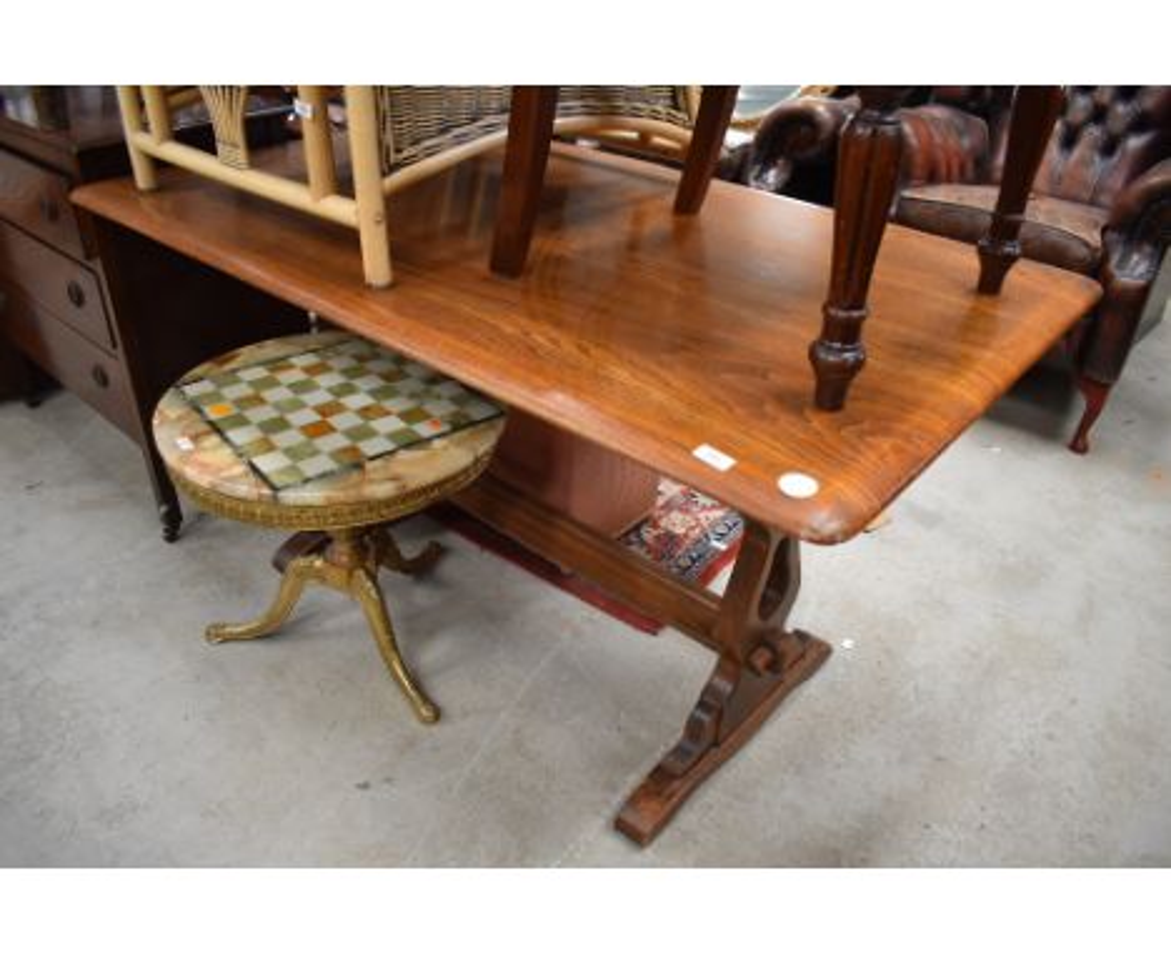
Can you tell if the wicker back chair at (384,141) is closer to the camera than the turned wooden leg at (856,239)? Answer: No
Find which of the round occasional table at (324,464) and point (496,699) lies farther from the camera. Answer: Point (496,699)
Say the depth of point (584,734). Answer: 2.02 meters
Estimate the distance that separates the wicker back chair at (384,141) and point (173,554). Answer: 1.07 meters
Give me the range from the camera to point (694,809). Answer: 1.91 meters
